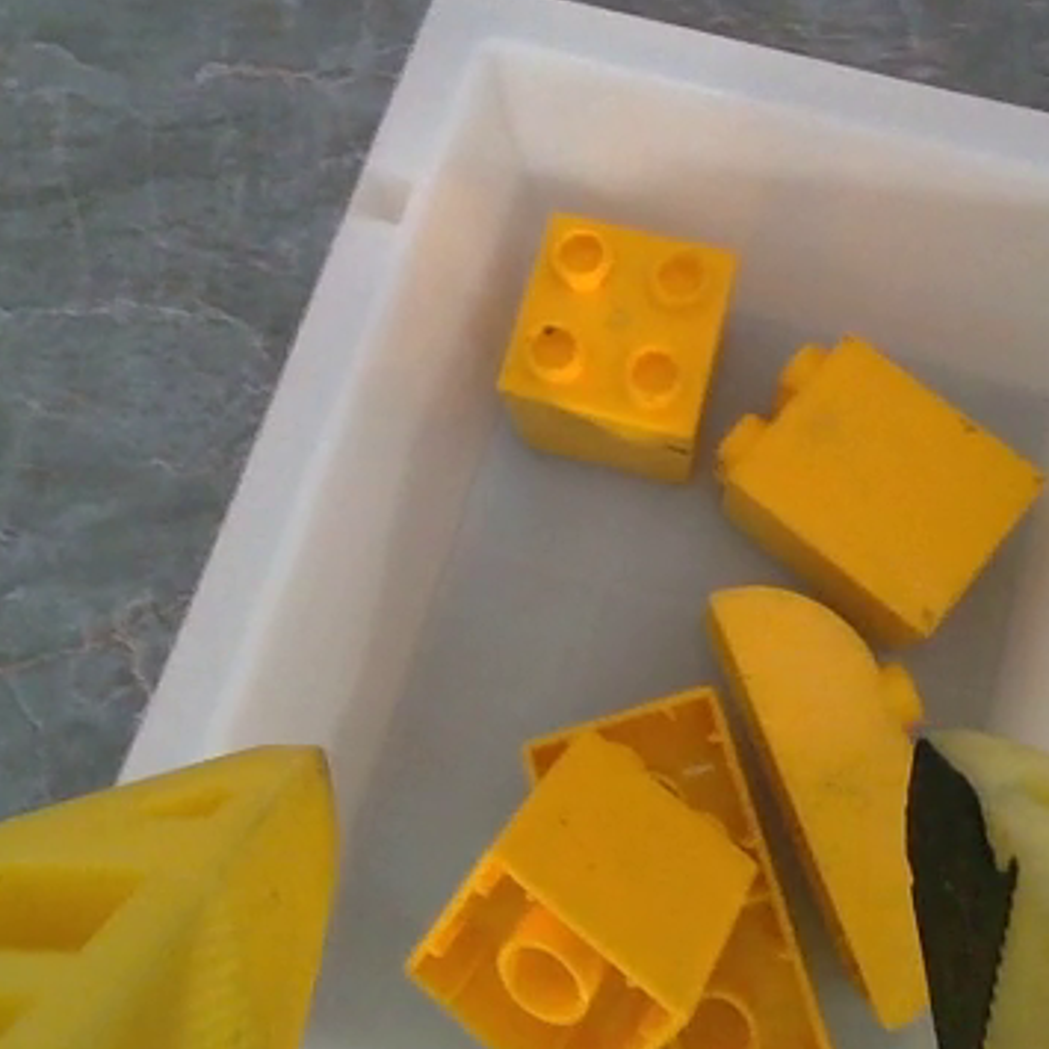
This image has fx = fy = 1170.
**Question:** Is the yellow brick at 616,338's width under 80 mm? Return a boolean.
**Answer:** True

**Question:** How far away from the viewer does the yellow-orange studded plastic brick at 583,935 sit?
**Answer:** 150 mm or so.

